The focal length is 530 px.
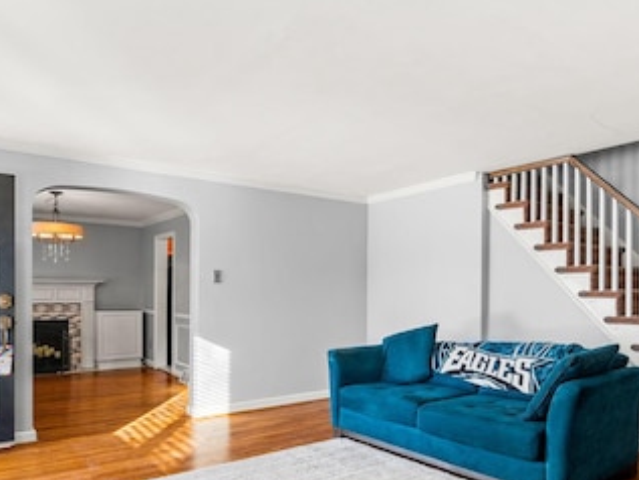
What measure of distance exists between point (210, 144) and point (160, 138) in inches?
14.4

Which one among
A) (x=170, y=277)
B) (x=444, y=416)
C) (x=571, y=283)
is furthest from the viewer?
(x=170, y=277)

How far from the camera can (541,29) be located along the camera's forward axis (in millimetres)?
2386

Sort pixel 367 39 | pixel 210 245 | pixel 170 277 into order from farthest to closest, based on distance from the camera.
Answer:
pixel 170 277
pixel 210 245
pixel 367 39

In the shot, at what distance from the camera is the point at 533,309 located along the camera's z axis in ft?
14.9

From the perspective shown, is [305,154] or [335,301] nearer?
[305,154]

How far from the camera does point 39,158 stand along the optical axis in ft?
16.6

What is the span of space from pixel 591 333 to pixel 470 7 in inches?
117

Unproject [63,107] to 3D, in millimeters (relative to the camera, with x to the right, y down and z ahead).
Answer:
(-1594, -826, 3965)

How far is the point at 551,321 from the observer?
4.37 m

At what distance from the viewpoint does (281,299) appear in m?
6.01

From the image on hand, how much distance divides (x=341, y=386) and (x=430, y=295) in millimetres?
1682

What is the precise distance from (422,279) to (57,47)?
12.4ft

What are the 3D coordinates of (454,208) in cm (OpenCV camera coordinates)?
(142, -31, 531)

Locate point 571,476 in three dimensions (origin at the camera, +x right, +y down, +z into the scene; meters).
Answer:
(1.38, 1.30, 2.56)

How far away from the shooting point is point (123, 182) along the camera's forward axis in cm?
534

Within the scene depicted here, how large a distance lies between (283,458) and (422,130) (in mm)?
2649

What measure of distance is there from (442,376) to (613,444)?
1.61 m

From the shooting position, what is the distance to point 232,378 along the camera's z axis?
221 inches

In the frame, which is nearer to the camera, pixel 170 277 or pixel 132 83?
pixel 132 83

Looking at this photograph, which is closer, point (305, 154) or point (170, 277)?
point (305, 154)

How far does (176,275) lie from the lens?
848 centimetres

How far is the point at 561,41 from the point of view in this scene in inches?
97.4
